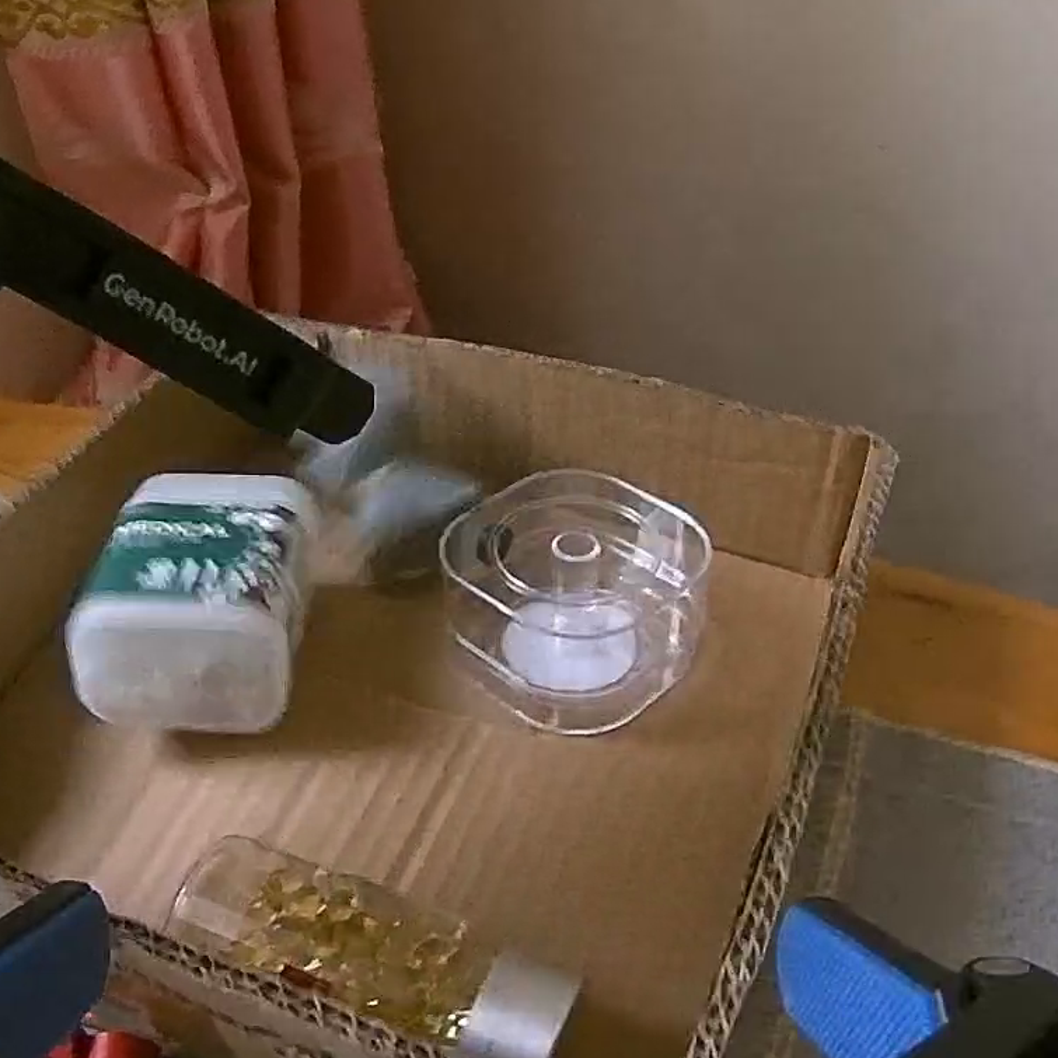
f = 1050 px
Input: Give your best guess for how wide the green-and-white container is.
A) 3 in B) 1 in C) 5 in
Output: A
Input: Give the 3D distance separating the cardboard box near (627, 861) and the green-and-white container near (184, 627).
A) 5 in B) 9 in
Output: A
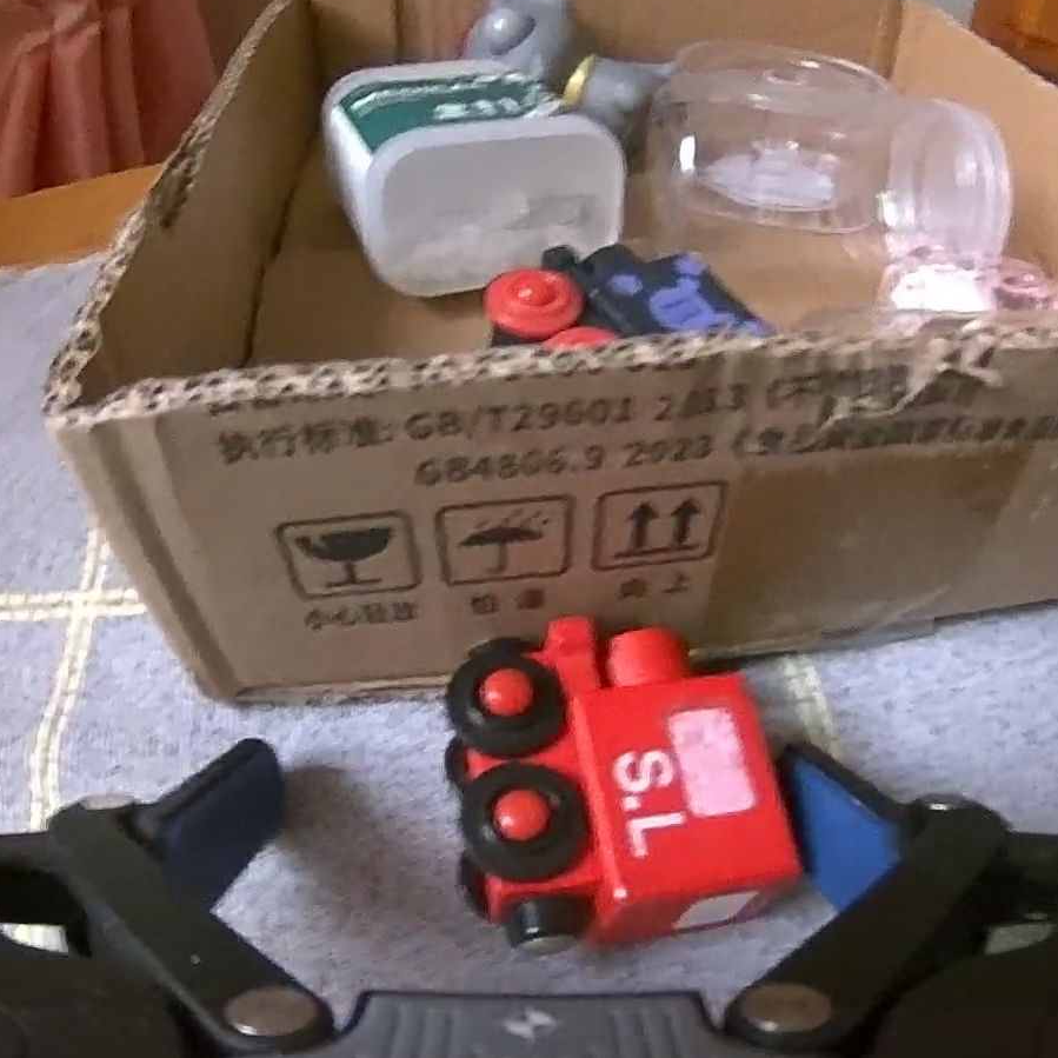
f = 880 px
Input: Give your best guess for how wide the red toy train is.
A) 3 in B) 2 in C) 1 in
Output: B
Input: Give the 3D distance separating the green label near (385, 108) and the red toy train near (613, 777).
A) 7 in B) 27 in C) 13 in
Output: A
